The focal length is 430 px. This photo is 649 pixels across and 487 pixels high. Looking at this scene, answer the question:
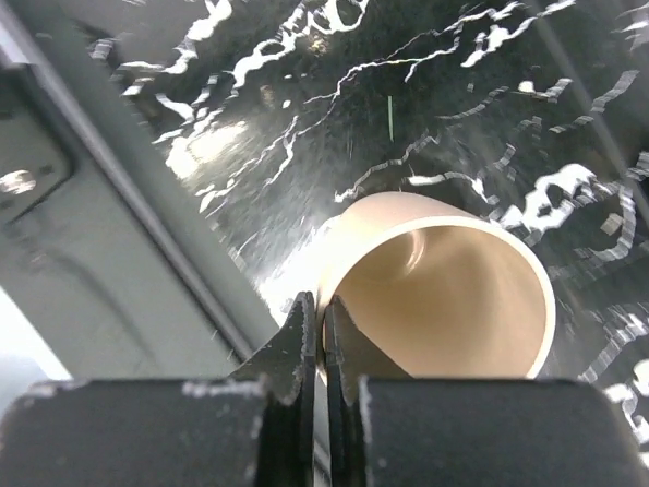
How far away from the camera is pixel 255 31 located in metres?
0.244

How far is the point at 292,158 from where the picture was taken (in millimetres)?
257

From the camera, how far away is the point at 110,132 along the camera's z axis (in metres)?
0.273

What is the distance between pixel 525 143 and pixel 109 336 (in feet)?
0.972

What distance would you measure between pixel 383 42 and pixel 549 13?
0.087 metres

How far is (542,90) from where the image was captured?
229mm

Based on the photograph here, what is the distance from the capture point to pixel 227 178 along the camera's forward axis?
0.266m

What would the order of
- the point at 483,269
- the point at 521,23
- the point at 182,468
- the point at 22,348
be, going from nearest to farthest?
the point at 182,468 → the point at 483,269 → the point at 521,23 → the point at 22,348

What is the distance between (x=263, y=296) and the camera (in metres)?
0.280

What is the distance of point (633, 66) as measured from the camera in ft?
0.725

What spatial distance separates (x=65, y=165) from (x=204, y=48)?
0.377ft

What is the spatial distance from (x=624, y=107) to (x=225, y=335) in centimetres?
27.4

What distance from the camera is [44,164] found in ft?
0.885

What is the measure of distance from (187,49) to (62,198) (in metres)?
0.128

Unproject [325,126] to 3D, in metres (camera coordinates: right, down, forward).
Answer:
(0.001, -0.068, 0.250)

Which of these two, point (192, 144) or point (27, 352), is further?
point (27, 352)

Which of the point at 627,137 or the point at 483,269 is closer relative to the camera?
the point at 483,269

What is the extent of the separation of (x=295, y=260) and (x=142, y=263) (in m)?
0.104

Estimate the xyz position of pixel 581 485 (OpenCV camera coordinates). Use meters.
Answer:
(0.018, 0.017, 0.029)

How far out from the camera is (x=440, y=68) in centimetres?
23.5

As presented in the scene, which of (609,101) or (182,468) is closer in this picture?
(182,468)

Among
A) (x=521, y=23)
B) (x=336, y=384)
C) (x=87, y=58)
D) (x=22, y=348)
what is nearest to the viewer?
(x=336, y=384)

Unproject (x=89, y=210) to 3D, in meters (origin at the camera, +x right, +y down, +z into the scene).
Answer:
(-0.155, -0.022, 0.281)
